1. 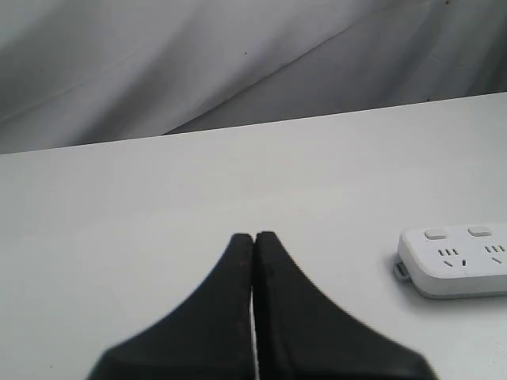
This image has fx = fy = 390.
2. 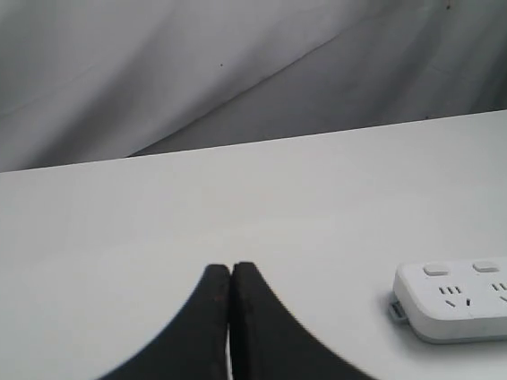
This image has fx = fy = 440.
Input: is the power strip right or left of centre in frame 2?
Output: right
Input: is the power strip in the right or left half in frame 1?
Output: right
